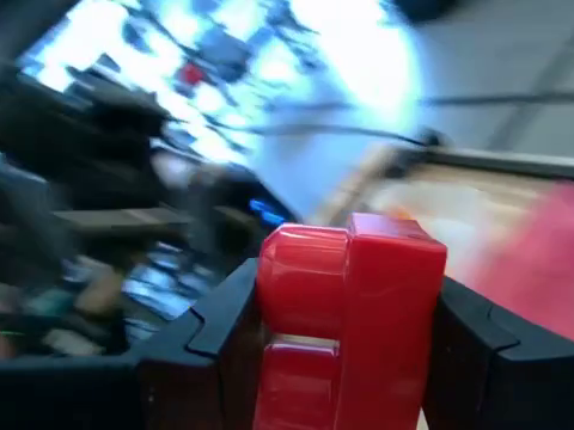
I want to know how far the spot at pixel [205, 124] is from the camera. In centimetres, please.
424.4 centimetres
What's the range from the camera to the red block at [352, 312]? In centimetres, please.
8.1 centimetres
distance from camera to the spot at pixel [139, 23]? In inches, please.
156.1 inches
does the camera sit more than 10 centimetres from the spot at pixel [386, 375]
no
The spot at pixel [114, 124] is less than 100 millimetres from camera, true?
no
